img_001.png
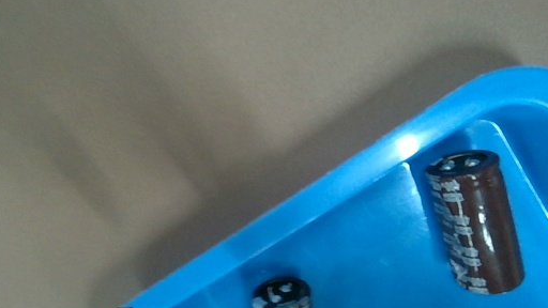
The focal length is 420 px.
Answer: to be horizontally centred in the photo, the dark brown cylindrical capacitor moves left.
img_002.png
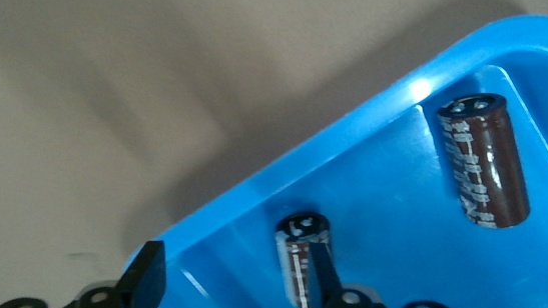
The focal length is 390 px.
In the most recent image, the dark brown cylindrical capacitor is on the right.
